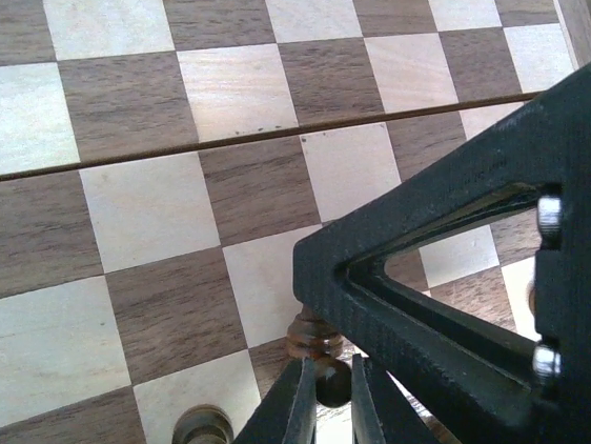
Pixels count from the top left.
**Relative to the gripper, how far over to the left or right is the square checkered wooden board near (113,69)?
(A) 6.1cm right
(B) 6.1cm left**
(B)

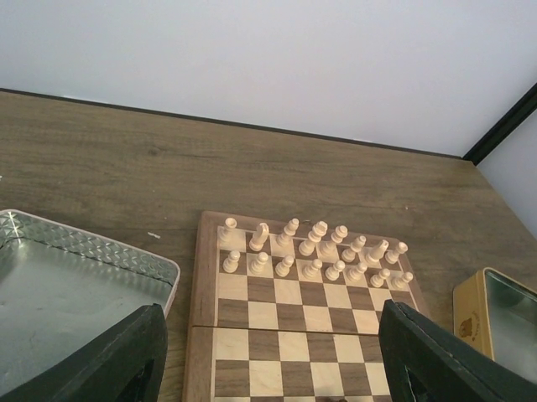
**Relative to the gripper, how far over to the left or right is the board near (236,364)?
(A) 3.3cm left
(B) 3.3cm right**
(A)

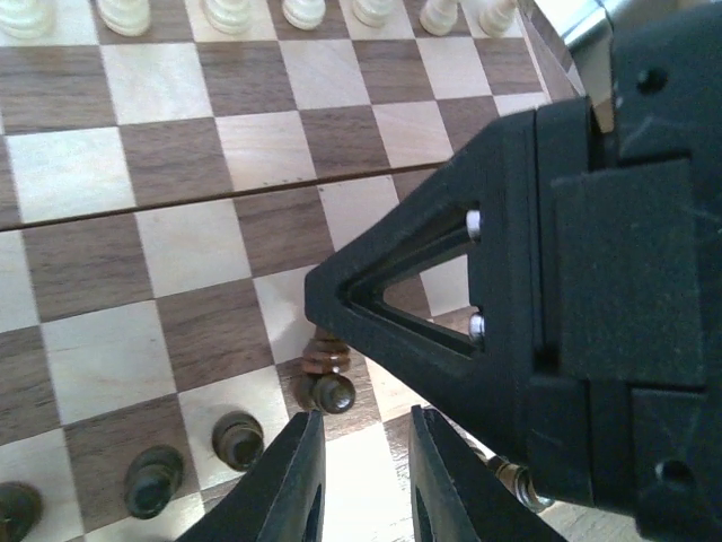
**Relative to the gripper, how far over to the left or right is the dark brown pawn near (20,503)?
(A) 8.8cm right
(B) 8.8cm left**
(B)

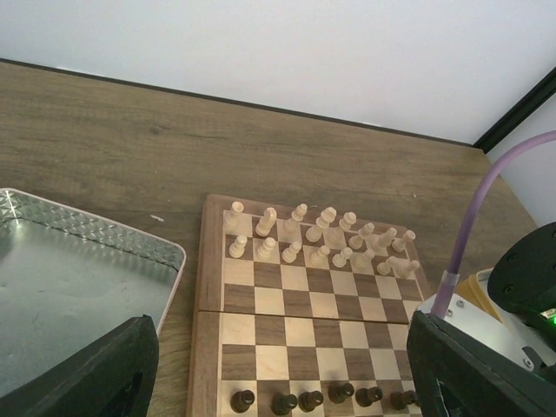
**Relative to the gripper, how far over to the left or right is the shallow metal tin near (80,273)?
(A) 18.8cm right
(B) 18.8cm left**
(B)

